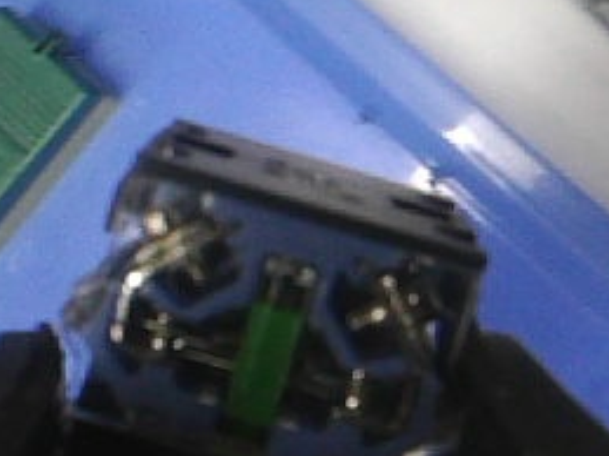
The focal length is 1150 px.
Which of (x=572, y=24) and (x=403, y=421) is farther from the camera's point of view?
(x=572, y=24)

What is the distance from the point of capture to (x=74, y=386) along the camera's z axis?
121 mm

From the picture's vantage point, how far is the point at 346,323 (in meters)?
0.109

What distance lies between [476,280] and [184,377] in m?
0.029

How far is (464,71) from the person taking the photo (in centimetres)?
35.6

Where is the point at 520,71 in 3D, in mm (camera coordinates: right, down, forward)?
(66, -48, 353)

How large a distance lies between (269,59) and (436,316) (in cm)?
26.3

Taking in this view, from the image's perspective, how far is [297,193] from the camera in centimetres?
11.1

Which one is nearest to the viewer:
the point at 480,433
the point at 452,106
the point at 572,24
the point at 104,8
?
the point at 480,433

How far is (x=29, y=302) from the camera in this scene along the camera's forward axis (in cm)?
38.4

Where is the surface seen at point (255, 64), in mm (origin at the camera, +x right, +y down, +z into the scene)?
(-16, -52, 366)

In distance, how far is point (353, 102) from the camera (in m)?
0.356

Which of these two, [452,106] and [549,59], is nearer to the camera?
[452,106]

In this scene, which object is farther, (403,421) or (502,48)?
(502,48)

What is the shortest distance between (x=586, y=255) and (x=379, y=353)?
0.729 ft

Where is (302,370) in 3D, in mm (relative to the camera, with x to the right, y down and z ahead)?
(0, 13, 110)

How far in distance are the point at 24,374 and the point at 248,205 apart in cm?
2.7

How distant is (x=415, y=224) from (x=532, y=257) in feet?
0.795

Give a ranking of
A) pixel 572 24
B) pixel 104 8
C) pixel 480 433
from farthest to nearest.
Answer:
pixel 104 8 → pixel 572 24 → pixel 480 433

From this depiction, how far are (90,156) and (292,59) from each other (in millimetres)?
75

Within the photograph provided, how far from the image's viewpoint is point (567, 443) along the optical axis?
97 millimetres

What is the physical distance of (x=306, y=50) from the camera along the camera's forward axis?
35.2cm

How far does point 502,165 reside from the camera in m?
0.323
